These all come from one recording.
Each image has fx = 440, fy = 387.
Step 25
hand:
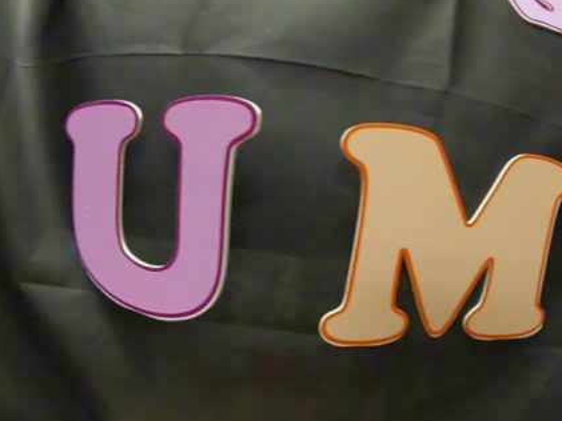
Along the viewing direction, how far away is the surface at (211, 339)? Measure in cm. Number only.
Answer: 54.7
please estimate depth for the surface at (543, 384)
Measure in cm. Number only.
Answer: 52.4
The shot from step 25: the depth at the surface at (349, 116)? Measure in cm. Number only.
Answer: 52.7
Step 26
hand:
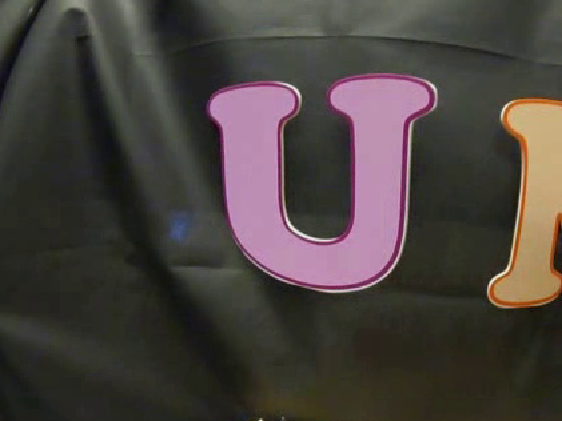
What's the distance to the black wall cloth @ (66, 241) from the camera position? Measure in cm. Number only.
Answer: 58.7
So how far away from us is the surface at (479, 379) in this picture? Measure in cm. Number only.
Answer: 55.0
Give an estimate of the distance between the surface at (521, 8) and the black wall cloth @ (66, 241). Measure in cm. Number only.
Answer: 76.0
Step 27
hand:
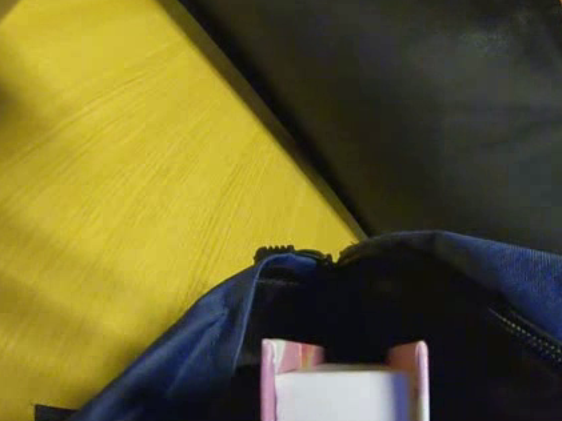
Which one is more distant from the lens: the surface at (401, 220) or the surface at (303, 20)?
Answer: surface at (401, 220)
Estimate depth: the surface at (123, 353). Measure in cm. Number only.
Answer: 20.0
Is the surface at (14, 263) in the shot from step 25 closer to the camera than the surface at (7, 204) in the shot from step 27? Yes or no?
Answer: no
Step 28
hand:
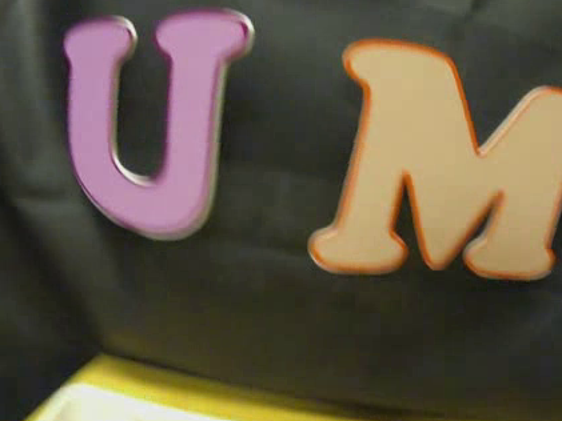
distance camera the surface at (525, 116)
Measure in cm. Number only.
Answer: 45.7
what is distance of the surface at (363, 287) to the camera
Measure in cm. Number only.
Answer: 54.4
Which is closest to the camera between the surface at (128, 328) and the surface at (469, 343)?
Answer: surface at (469, 343)
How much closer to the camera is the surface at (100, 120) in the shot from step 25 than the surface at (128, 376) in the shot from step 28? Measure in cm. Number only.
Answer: 18.0
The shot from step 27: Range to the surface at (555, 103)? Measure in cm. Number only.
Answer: 36.2
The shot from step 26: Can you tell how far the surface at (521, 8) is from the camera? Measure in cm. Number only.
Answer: 48.8
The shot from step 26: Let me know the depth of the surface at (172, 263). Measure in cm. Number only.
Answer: 63.9
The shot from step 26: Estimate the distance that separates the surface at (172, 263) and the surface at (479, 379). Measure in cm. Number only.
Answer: 51.6
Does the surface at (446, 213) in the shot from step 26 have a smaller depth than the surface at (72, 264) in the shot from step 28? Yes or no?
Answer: yes
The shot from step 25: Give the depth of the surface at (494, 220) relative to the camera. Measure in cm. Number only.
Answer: 51.4
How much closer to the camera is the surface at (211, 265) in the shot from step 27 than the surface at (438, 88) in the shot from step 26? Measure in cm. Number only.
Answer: 21.7
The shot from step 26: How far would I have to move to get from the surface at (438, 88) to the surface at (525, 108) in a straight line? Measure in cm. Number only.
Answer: 11.7
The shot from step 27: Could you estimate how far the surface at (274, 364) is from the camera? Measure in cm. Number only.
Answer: 8.3
